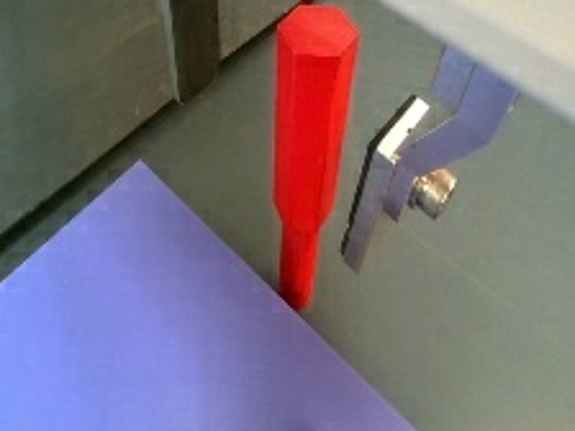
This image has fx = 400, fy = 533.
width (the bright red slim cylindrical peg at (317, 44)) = 2cm
